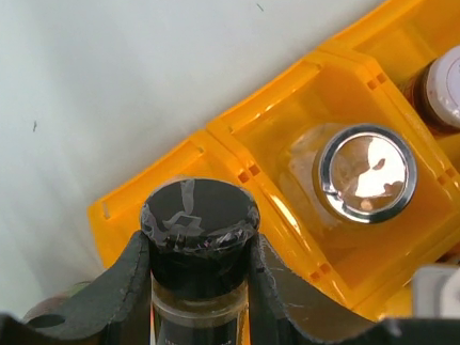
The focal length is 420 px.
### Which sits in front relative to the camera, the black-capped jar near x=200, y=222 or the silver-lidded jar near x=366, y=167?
the black-capped jar

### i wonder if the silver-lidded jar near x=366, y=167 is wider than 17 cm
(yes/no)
no

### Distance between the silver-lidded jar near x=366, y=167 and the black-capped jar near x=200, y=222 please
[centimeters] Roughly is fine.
19 cm

